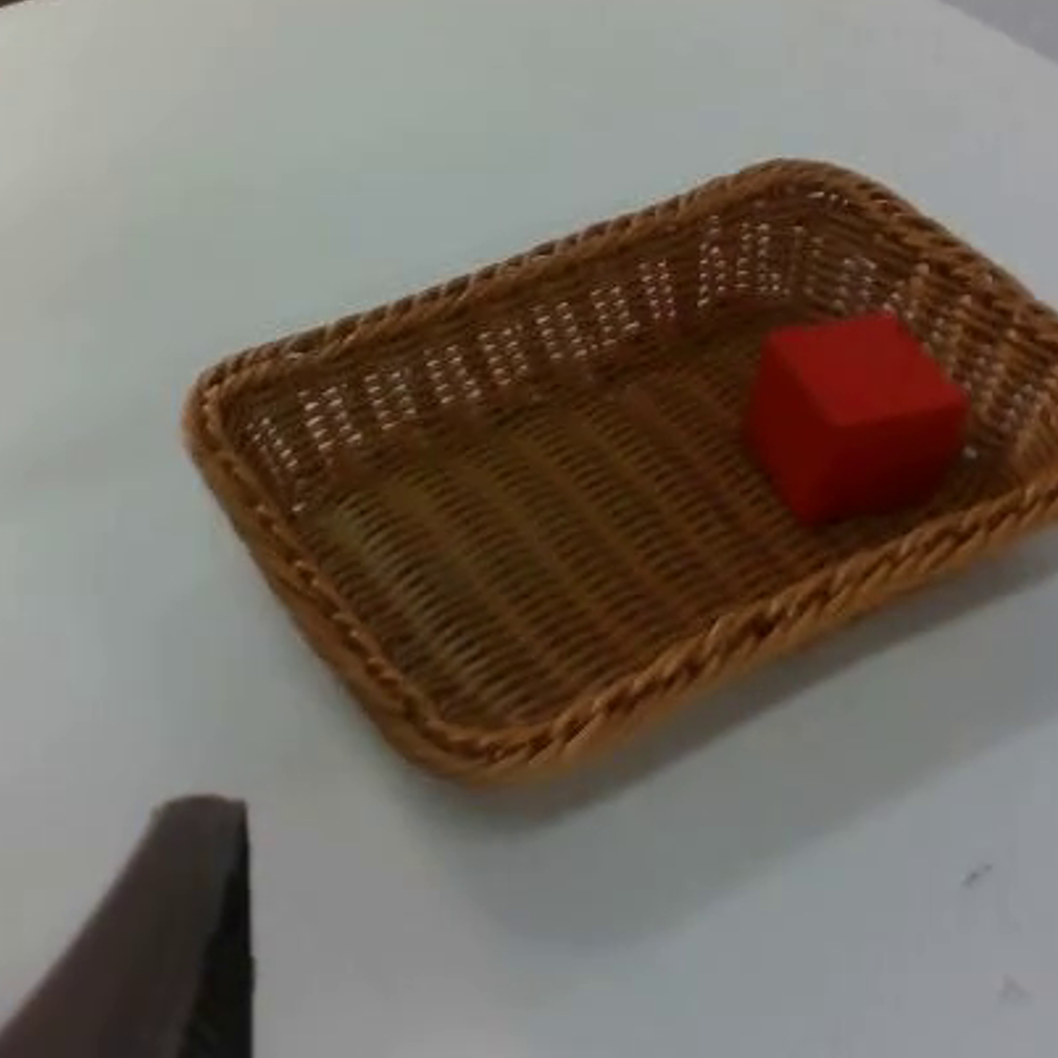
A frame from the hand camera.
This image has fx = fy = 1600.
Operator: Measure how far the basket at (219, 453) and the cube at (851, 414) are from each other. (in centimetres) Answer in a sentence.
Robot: The direct distance between the basket at (219, 453) and the cube at (851, 414) works out to 20.7 centimetres.
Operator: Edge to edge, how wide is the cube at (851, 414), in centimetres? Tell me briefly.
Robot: The width of the cube at (851, 414) is 7.5 centimetres.
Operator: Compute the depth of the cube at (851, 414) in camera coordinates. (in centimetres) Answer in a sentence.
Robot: Seen from the camera, the cube at (851, 414) lies at a depth of 52.8 centimetres.
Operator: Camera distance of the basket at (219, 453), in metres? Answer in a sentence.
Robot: From the viewpoint of this photo, the basket at (219, 453) is 0.524 metres away.
